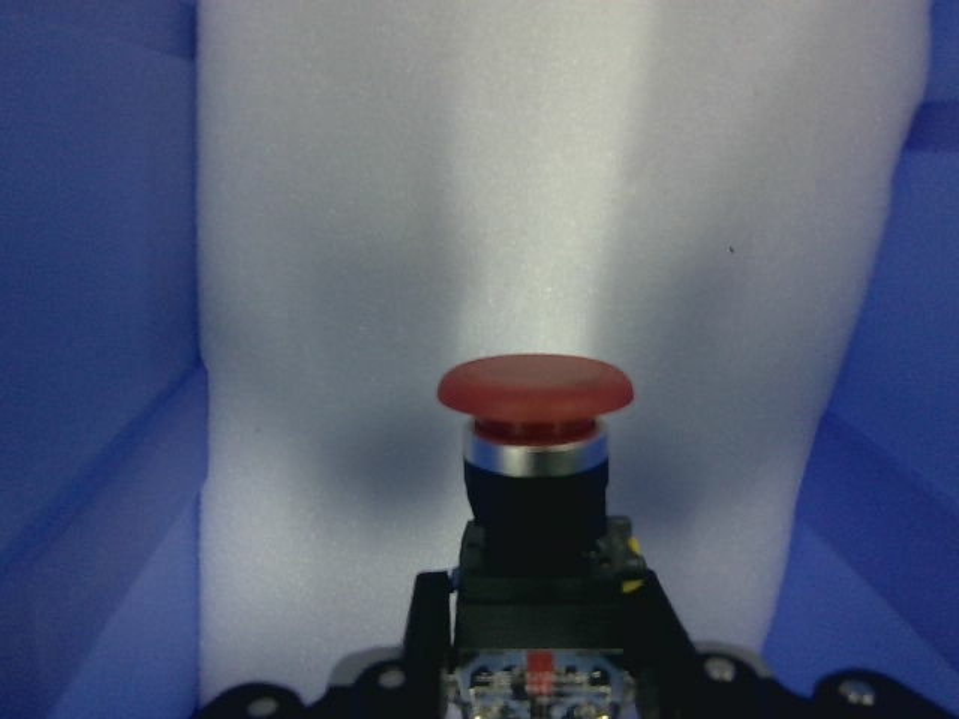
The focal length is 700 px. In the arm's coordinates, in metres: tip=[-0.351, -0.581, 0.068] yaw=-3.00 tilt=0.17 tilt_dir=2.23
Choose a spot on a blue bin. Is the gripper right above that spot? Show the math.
Blue bin: pixel (101, 367)
Going straight down, the gripper lands at: (533, 610)
Offset right in the picture ≈ -0.081 m
Offset up in the picture ≈ 0.065 m
Picture right, in the arm's axes = (cos(yaw), sin(yaw)) = (cos(-3.00), sin(-3.00)) = (-0.990, -0.141)
Picture up, in the arm's axes = (-sin(yaw), cos(yaw)) = (0.141, -0.990)
Move = offset right × picture right + offset up × picture up = -0.081 × (-0.990, -0.141) + 0.065 × (0.141, -0.990) = (0.089, -0.053) m
New position = tip + move = (-0.351, -0.581) + (0.089, -0.053) = (-0.262, -0.634) m
Length of the move = √(0.089² + (-0.053)²) = 0.104 m
Lined up (within 0.02 m)? 0.104 ≥ 0.02, so no
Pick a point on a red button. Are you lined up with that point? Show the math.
Red button: pixel (525, 397)
Going straight down, the gripper lands at: (533, 610)
Offset right in the picture ≈ -0.003 m
Offset up in the picture ≈ 0.053 m
Picture right, in the arm's axes = (cos(yaw), sin(yaw)) = (cos(-3.00), sin(-3.00)) = (-0.990, -0.141)
Picture up, in the arm's axes = (-sin(yaw), cos(yaw)) = (0.141, -0.990)
Move = offset right × picture right + offset up × picture up = -0.003 × (-0.990, -0.141) + 0.053 × (0.141, -0.990) = (0.010, -0.052) m
New position = tip + move = (-0.351, -0.581) + (0.010, -0.052) = (-0.341, -0.633) m
Length of the move = √(0.010² + (-0.052)²) = 0.053 m
Lined up (within 0.02 m)? 0.053 ≥ 0.02, so no
